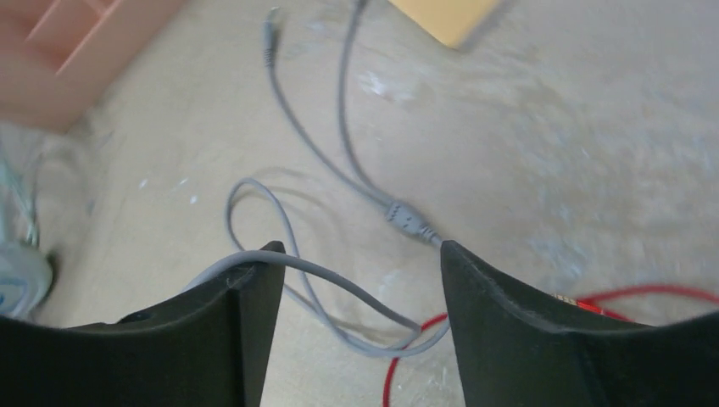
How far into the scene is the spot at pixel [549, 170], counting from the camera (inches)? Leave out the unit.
8.0

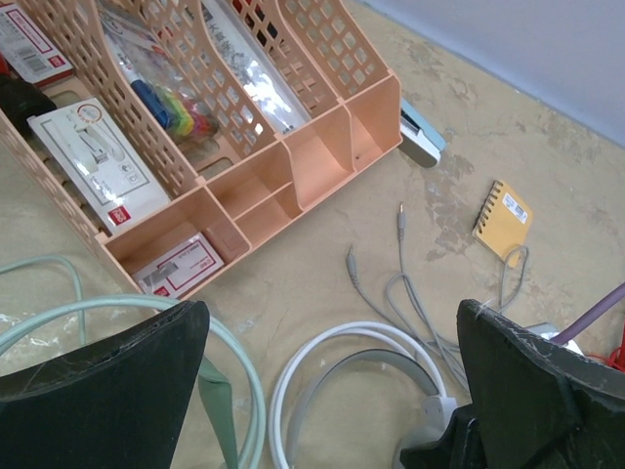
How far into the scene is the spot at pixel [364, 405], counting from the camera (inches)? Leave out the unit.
16.8

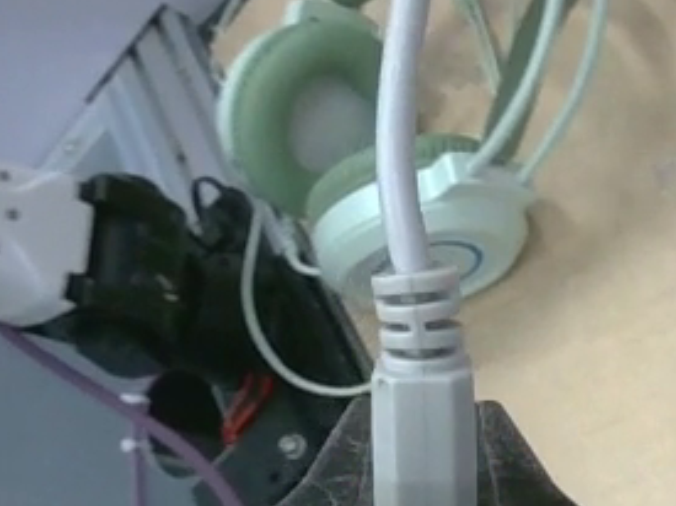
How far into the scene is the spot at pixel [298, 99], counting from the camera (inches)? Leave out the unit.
21.3

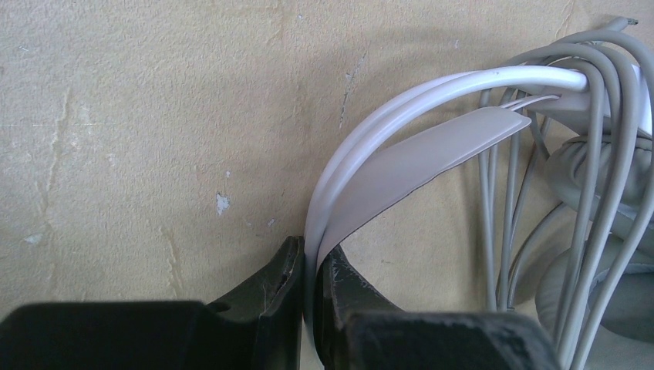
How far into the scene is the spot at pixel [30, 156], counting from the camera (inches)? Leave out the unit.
4.4

